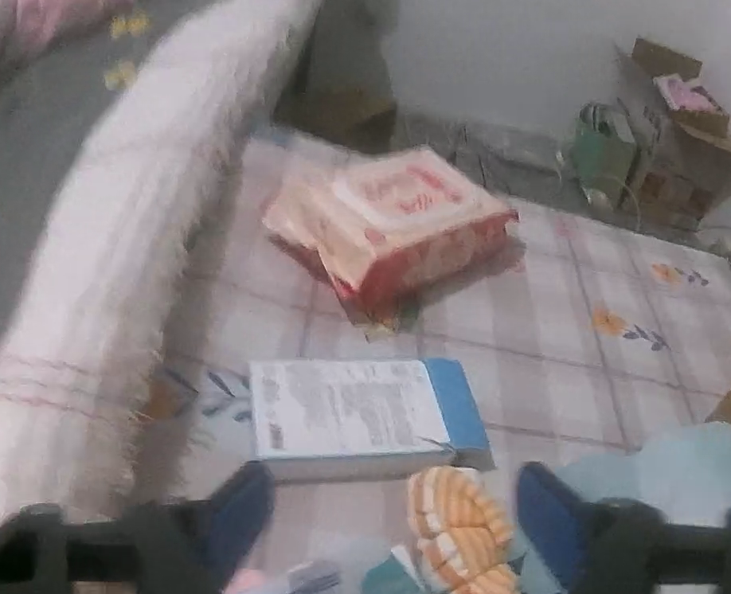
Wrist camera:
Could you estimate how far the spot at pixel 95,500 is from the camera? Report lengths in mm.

About 230 millimeters.

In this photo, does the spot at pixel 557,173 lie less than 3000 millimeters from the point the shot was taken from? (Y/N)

Y.

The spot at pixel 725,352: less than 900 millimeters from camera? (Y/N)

Y.

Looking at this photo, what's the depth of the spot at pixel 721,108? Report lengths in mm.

About 1510 millimeters.

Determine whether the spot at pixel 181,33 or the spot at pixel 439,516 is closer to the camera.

The spot at pixel 439,516.

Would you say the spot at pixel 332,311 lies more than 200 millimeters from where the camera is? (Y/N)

Y.

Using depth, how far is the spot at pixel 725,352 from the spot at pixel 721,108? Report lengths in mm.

About 1408 millimeters.

